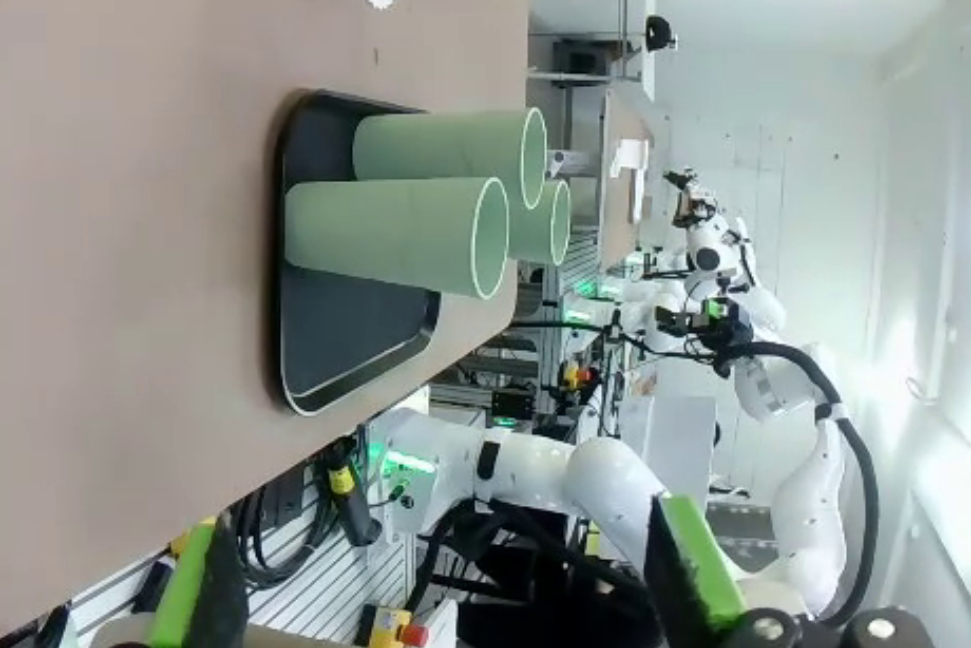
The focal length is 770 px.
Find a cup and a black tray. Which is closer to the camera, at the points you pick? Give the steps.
Cup: at (421, 233), depth ≈ 51.5 cm
Black tray: at (347, 332), depth ≈ 68.9 cm
Depths: 51.5 < 68.9
Closer: cup
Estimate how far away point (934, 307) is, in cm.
377.1
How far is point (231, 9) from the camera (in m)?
0.489
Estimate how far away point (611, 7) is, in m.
4.094
